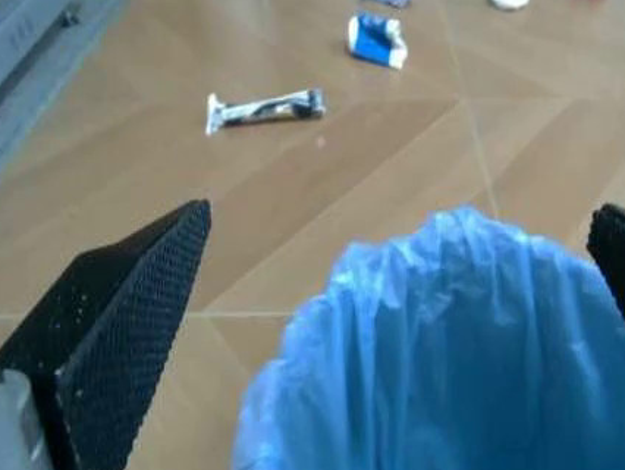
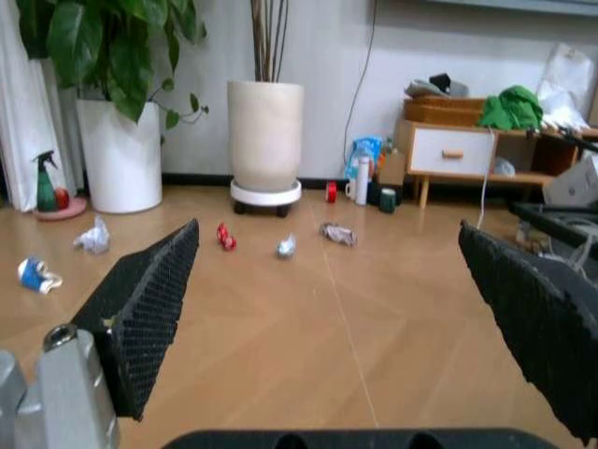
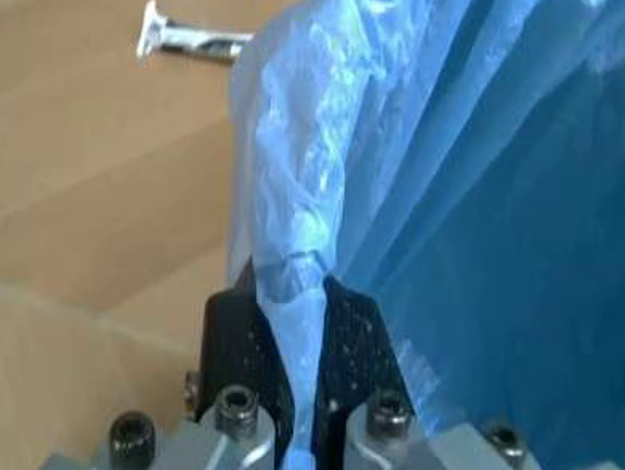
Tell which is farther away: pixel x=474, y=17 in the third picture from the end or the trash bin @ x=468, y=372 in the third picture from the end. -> pixel x=474, y=17 in the third picture from the end
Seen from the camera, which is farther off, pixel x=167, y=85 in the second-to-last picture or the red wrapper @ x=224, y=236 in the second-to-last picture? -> pixel x=167, y=85 in the second-to-last picture
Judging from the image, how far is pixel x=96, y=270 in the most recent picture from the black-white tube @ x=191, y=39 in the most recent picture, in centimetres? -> 28.8
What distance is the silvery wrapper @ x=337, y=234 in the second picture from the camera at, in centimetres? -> 135.7
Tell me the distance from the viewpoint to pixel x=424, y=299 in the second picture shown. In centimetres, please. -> 102.7
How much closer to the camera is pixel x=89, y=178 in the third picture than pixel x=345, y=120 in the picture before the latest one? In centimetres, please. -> 143.9
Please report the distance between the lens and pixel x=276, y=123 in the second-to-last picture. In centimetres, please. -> 145.4
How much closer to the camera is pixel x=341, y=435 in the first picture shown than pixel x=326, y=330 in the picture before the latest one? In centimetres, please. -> 55.2
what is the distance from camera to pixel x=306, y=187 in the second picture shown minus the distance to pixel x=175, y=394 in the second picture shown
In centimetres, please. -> 141.6
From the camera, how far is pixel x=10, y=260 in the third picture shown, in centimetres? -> 48.3
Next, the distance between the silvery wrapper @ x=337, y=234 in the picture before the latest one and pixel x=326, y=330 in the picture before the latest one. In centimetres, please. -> 53.7
